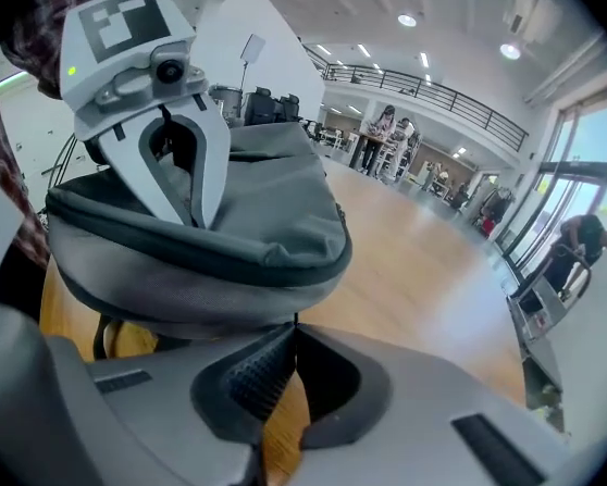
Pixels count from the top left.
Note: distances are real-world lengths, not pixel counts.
Input: How much distance lies between pixel (198, 172) and pixel (195, 206), point to point? A rough figure will do. Spell it out.
Output: twenty-five millimetres
Input: Along the viewing direction, how far away is pixel (148, 192)? A rough figure will do. Spell it out.
Output: eighty millimetres
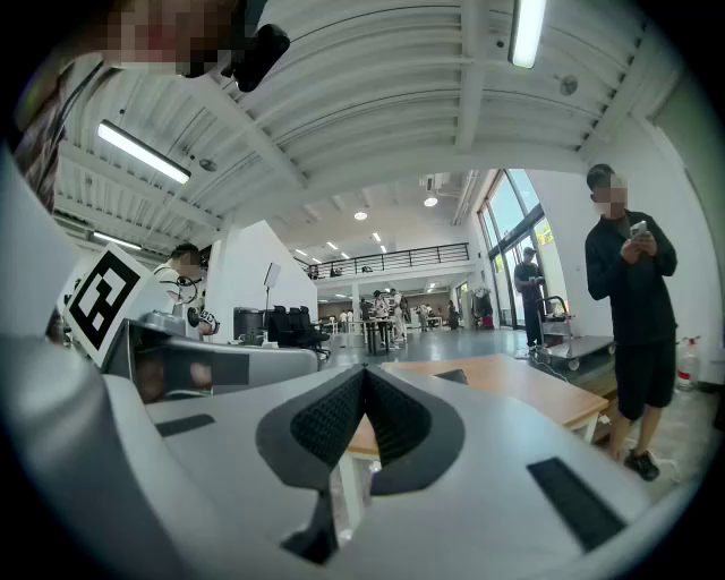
Input: How much distance lies between pixel (374, 150) and pixel (429, 141), point to point? A rough figure will do. Spell it out.
Output: six hundred thirty-one millimetres
Input: Along the viewing direction, how far away is pixel (374, 150)? A rough figure will do. Spell it out.
Output: one thousand six hundred forty-six millimetres
